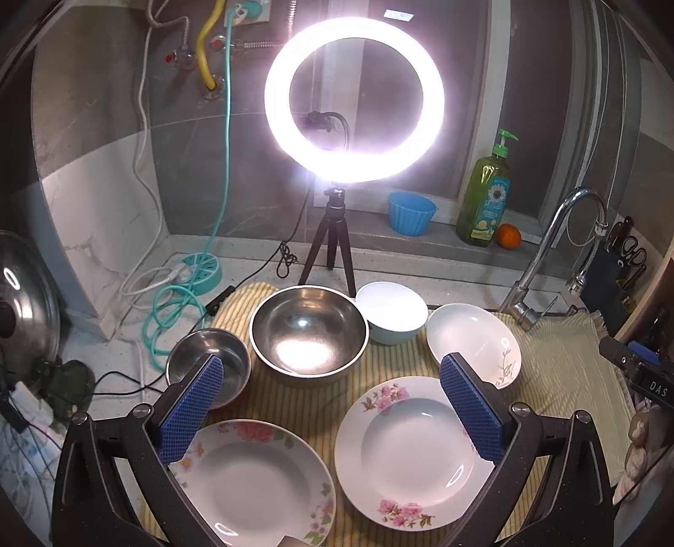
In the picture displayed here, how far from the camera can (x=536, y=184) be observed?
1.861 feet

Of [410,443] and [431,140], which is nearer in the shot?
[410,443]

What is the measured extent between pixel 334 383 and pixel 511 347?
1.011ft

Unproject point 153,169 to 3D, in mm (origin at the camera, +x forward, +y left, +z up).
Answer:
(442, 405, 249)

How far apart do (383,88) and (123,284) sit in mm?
692

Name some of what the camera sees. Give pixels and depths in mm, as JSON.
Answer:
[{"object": "tripod", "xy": [335, 206], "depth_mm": 408}, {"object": "small steel bowl", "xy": [200, 346], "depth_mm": 298}, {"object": "large steel bowl", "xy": [308, 332], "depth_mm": 349}, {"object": "pale blue bowl", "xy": [391, 311], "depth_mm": 358}, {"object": "white deep plate", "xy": [472, 341], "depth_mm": 393}]

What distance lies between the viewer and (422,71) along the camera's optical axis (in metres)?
0.261

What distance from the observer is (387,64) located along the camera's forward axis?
409 mm

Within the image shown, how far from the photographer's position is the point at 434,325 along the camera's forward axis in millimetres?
394

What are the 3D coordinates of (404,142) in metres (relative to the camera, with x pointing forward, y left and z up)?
(0.340, -0.108, 0.208)

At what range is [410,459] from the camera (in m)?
0.245

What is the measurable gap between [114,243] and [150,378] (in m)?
0.269

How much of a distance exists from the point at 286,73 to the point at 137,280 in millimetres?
481

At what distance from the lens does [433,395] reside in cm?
29.6

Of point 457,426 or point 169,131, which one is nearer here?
point 457,426

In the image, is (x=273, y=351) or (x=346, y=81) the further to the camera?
(x=346, y=81)

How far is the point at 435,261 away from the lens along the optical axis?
21.80 inches

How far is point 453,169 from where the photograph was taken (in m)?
0.564
